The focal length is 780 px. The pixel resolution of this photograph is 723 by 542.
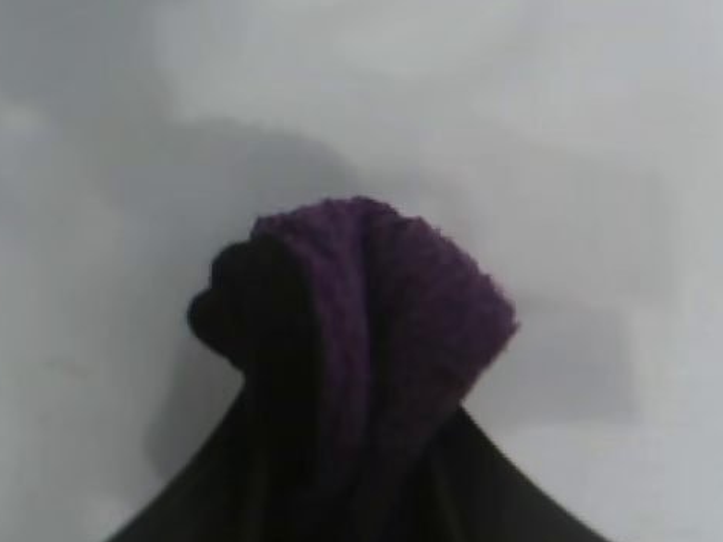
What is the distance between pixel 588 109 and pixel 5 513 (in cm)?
14.7

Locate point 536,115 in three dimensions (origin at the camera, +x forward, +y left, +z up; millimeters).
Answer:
(158, -35, 31)

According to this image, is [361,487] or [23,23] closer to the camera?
[361,487]

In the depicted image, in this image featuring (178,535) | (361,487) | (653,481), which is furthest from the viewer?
(653,481)

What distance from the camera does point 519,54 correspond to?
0.159 metres

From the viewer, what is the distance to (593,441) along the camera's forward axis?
154mm

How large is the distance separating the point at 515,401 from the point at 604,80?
0.215 feet

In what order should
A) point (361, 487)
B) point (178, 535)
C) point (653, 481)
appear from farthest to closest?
point (653, 481) > point (361, 487) > point (178, 535)

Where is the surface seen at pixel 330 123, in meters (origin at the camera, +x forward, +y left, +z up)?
(0.162, 0.006, 0.031)

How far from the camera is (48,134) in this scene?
17.0cm

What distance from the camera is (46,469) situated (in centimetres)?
16.8

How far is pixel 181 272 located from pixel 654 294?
94 millimetres

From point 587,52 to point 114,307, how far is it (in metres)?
0.111

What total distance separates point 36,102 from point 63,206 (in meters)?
0.025

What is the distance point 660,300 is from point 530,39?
5.7cm

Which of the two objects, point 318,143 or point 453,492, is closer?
point 453,492

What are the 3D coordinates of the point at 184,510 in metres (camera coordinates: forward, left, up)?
(0.080, 0.018, -0.024)

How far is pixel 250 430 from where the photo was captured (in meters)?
0.097

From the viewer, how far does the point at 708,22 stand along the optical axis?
0.508ft

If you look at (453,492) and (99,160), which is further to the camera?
(99,160)

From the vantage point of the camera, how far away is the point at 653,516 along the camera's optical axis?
5.99 inches

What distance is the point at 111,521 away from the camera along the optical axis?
0.546 feet

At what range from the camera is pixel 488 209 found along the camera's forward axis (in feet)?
0.518
